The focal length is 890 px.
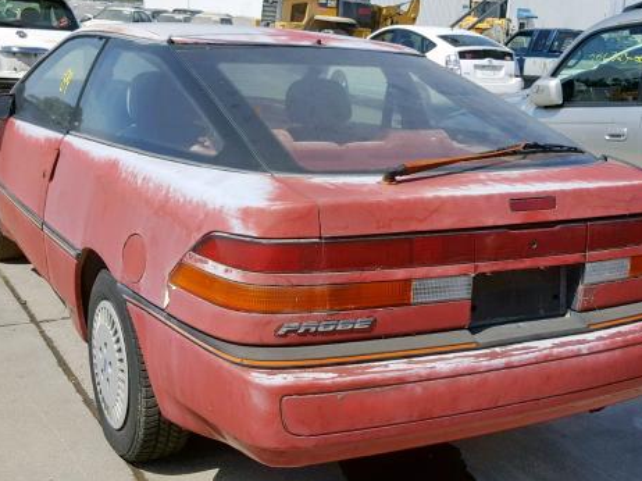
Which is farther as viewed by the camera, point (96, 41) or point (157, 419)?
point (96, 41)

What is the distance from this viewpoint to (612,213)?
2.75 meters

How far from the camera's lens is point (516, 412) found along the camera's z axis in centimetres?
258

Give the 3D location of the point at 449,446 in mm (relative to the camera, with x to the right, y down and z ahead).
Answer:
(497, 799, 3423)

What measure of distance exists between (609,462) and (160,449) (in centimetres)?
167

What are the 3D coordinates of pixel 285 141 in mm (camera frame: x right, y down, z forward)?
(-112, -316, 2857)

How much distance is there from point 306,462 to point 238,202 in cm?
73

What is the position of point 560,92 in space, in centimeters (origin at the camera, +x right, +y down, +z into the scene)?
(161, -99, 595)

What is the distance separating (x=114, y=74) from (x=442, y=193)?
5.64ft

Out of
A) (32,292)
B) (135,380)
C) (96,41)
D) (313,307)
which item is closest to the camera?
(313,307)

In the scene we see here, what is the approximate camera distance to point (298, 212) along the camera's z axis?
2.34 metres

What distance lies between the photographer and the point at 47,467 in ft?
10.4

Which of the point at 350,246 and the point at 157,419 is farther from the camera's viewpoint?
the point at 157,419

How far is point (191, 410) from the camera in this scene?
8.52 ft

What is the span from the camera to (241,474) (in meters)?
3.17

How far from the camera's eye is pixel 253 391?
2313 mm

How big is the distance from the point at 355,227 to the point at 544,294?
0.72m

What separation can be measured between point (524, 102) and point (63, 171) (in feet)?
14.5

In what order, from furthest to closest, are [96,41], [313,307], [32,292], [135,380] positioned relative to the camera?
[32,292] > [96,41] > [135,380] > [313,307]

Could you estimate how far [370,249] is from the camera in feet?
7.85

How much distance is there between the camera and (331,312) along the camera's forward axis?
2.36m

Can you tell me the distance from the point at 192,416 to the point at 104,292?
70cm

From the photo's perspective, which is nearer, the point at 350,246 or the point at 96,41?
the point at 350,246
